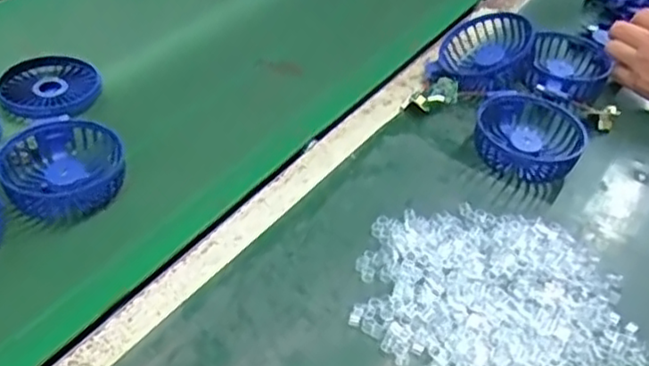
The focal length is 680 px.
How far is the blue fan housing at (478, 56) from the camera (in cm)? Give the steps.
Endpoints: (427, 64), (526, 64)
Physical span ≈ 9.4 cm
Apparent span = 526 - 427 = 99 px
Distance from the camera = focal length * physical span / apparent span = 680 * 9.4 / 99 = 64.6 cm
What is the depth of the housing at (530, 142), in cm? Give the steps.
Endpoints: (473, 137), (588, 137)
Physical span ≈ 9.6 cm
Apparent span = 588 - 473 = 115 px
Distance from the camera = focal length * physical span / apparent span = 680 * 9.6 / 115 = 56.8 cm
